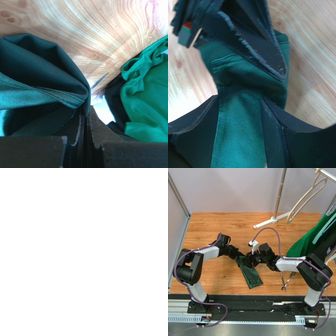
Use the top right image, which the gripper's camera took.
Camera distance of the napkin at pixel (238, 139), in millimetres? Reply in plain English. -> Relative to the camera, the napkin at pixel (238, 139) sits at a depth of 186 millimeters.
